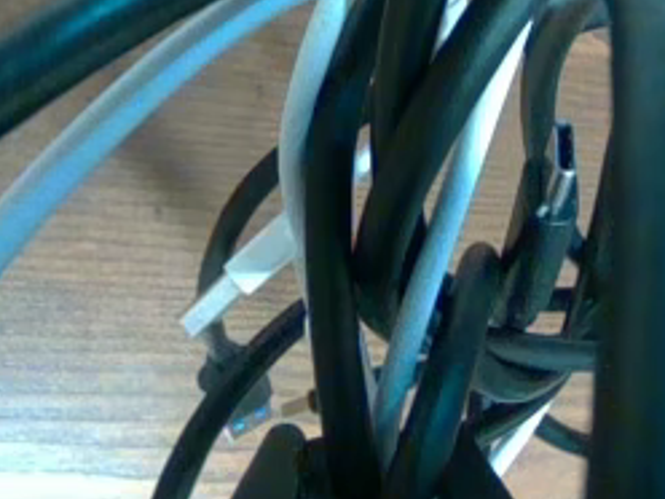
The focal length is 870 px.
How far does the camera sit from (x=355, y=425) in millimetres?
87

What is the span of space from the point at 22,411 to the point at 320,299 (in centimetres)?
22.4

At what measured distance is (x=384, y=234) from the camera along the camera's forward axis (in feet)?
0.291

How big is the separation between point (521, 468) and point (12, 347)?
21.1 centimetres

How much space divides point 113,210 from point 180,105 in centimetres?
4.4

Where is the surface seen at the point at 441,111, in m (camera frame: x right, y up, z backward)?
(0.011, 0.013, -0.083)

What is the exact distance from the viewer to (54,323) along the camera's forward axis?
291 millimetres

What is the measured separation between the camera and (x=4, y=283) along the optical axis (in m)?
0.284

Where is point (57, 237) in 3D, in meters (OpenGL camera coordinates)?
(-0.090, 0.005, -0.291)

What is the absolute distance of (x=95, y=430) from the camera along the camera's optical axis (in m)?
0.297

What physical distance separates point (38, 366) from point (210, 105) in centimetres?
10.6

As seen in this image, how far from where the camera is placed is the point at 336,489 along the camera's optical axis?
0.085m

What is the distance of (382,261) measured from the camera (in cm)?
9.0

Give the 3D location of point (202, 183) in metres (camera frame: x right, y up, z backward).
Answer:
(-0.046, 0.024, -0.314)

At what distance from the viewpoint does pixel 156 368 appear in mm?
306

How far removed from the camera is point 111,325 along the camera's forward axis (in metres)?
0.299
